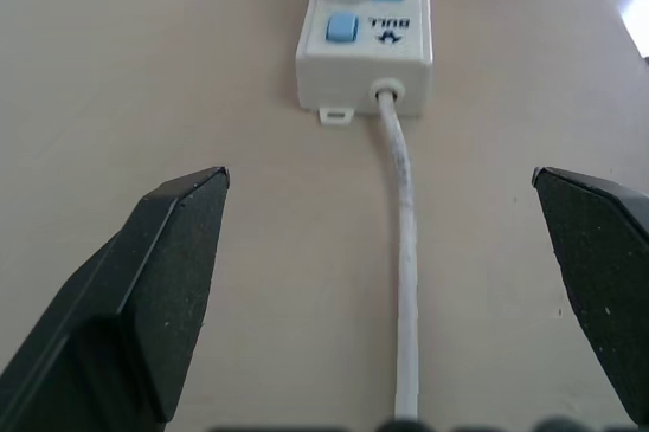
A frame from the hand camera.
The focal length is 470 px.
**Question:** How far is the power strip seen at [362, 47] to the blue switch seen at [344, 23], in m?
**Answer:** 0.016 m

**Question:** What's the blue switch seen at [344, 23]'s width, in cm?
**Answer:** 1.3 cm

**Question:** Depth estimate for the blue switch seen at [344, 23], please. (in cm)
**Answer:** 20.5 cm

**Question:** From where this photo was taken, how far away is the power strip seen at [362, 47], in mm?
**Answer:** 198 mm

